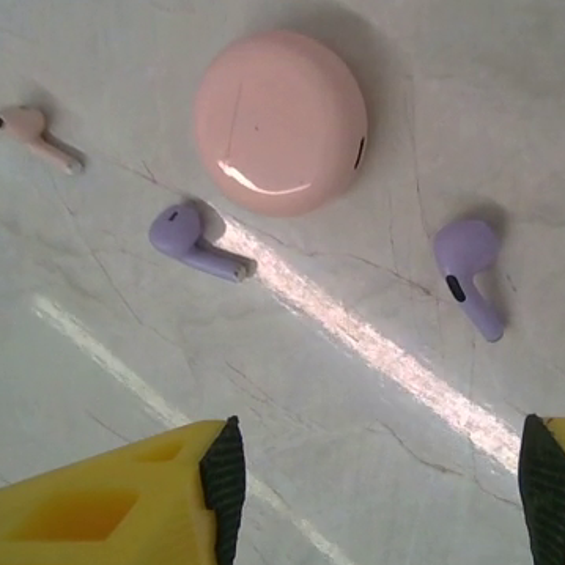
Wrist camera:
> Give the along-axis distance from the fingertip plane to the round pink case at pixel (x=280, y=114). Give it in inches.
around 3.3 in
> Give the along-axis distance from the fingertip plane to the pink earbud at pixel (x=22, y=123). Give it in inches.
around 5.1 in
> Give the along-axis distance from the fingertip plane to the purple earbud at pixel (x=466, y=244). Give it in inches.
around 2.7 in
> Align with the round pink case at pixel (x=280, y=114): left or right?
left
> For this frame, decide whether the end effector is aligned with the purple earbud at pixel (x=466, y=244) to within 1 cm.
no
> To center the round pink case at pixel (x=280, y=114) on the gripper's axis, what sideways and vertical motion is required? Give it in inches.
1.0 in to the left, then 1.1 in up
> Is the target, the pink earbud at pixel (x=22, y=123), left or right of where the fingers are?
left
